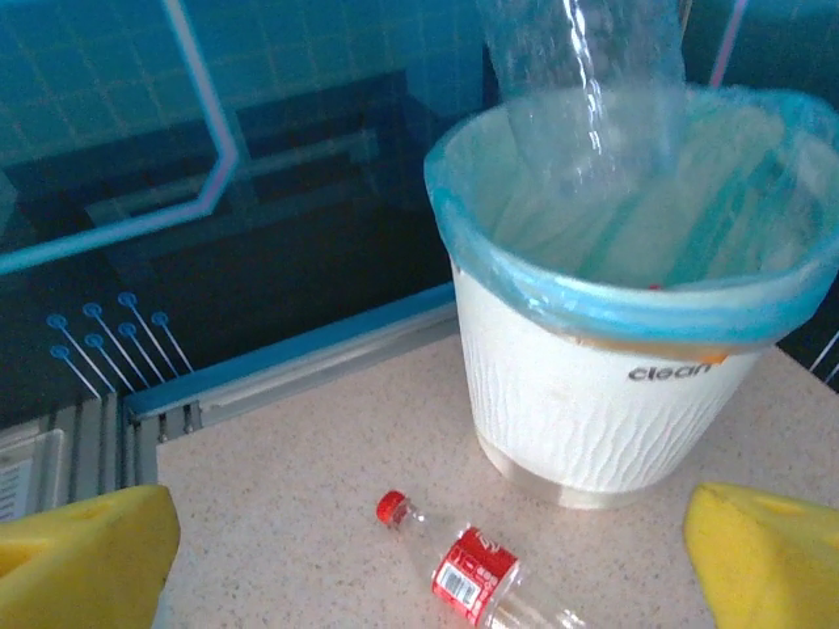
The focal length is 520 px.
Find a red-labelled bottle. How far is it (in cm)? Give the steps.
Pixel: (469, 570)
Endpoints: (450, 603), (499, 545)
Size in pixels = sqrt((499 - 450)^2 + (603 - 545)^2) = 76 px
Real size: about 5.8 cm
Depth = focal length * real size / size in pixels = 520 * 5.8 / 76 = 39.7 cm
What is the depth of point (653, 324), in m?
0.264
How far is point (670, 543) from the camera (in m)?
0.455
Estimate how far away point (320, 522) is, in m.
0.495
